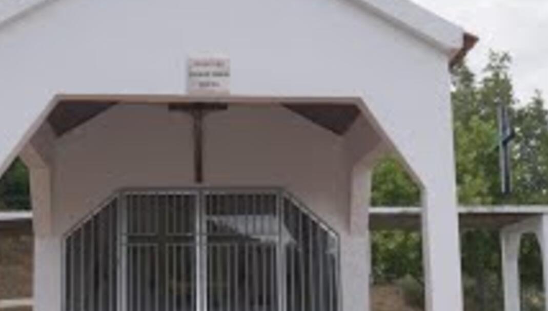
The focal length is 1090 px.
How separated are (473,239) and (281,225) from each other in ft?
58.2

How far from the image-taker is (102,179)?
39.1ft

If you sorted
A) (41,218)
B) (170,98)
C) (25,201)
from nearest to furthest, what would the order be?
(170,98), (41,218), (25,201)

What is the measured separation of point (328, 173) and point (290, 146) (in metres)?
0.52

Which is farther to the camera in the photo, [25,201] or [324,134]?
[25,201]

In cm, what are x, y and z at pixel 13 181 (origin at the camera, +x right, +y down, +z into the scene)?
(-750, 75, 3102)

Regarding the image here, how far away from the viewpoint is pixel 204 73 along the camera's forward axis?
8766 millimetres

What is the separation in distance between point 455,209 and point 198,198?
12.6 ft

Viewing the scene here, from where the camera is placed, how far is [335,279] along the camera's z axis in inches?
475

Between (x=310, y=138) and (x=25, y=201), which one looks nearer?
(x=310, y=138)

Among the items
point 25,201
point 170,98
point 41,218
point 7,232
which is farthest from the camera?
point 25,201

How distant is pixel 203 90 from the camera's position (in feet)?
28.6

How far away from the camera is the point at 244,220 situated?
12.1 meters

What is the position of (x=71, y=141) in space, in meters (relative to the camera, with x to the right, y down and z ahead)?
(-2.22, -0.15, 11.84)

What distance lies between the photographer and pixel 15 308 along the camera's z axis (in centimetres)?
2858

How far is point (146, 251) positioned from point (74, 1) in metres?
3.88

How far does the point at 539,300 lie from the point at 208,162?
28265mm

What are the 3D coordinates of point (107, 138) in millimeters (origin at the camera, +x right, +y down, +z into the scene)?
(-1829, -183, 11932)

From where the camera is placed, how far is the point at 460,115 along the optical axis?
34.3 metres

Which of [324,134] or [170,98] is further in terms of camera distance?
[324,134]

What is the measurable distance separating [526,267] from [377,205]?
460 cm

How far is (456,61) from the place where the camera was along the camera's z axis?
30.8 ft

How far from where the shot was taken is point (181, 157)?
1209 centimetres
